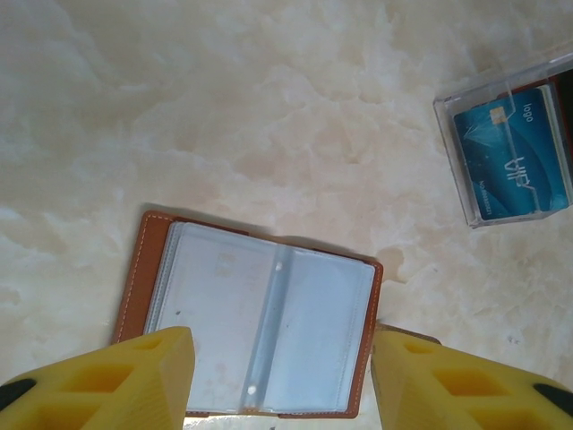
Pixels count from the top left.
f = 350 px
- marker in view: false
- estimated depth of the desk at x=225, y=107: 20.2 centimeters
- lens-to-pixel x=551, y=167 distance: 23.6 centimeters
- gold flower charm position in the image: not in view
